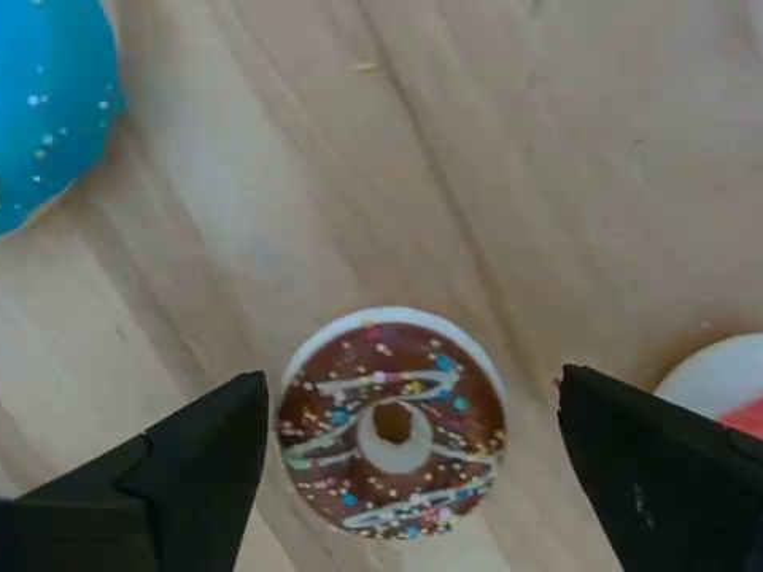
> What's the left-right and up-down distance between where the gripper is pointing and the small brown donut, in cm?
Left 0.4 centimetres, then down 0.6 centimetres
